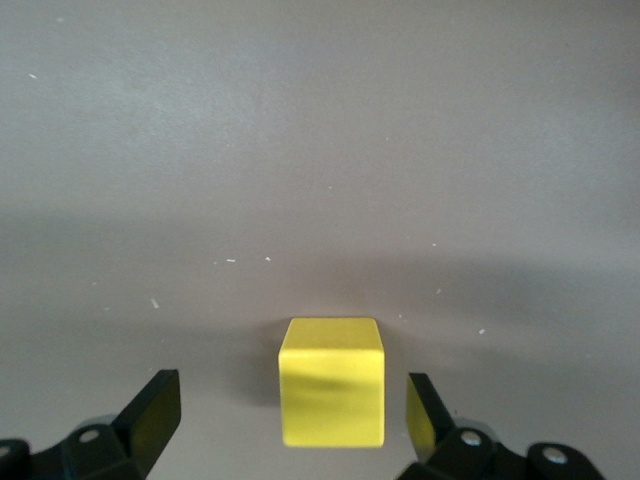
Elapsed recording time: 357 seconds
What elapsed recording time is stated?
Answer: The stated elapsed recording time is 357 seconds.
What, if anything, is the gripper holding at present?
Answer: The gripper is not holding anything.
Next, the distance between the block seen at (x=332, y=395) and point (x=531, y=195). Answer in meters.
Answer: 0.151 metres
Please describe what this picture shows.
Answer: The picture shows a yellow cube on a plain grey surface scattered with small pale specks, with two black gripper fingers visible at the lower edge.
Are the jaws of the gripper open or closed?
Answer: The jaws of the gripper are open.
